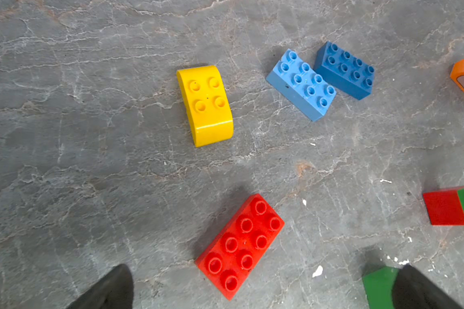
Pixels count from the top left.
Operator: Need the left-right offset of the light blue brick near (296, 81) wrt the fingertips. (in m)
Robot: Maybe 0.03 m to the right.
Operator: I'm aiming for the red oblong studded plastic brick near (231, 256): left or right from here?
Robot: Easy: left.
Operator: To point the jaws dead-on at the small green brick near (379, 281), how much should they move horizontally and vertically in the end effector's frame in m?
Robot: Move 0.10 m to the right and 0.13 m down to align with the small green brick near (379, 281).
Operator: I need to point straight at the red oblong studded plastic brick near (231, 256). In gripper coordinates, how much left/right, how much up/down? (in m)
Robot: To line the gripper up with the red oblong studded plastic brick near (231, 256) in its own frame, it should move 0.02 m to the left and 0.08 m down.
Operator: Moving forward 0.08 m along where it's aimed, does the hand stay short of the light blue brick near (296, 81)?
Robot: yes
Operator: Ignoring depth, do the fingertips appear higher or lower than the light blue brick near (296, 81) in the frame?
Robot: In the frame, the fingertips appear lower than the light blue brick near (296, 81).
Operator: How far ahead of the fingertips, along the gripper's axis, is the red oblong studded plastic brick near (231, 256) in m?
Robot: That'd be 0.07 m.
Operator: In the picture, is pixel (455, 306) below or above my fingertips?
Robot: Pixel (455, 306) appears below the fingertips in the picture.
